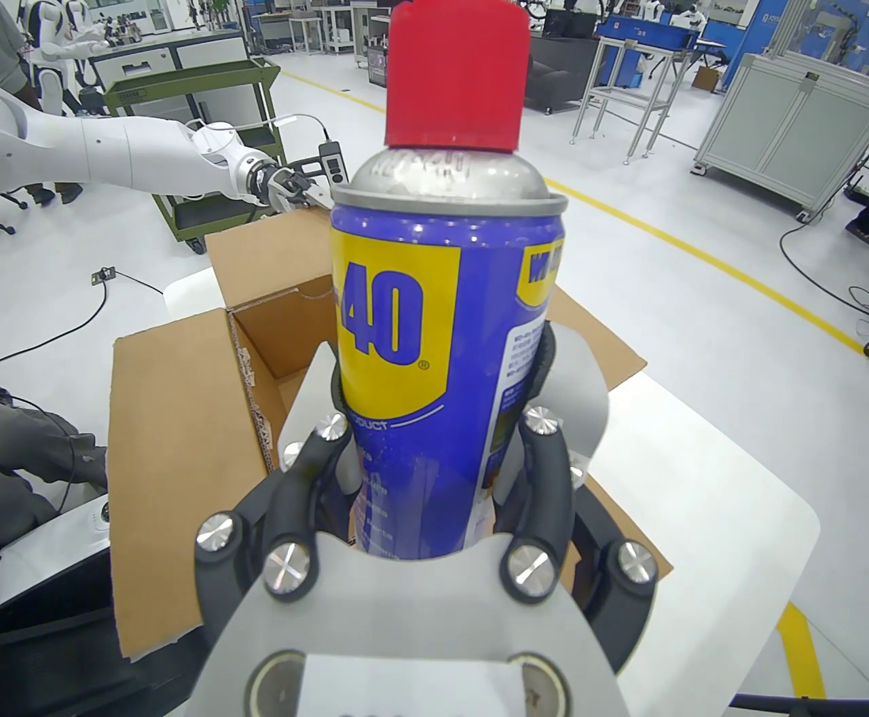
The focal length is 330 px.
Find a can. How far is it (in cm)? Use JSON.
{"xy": [448, 245], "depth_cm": 6.7}
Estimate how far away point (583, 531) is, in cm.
8.1
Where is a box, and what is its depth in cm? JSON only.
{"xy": [204, 392], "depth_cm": 30.4}
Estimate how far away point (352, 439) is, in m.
0.097
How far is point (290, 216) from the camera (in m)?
0.464
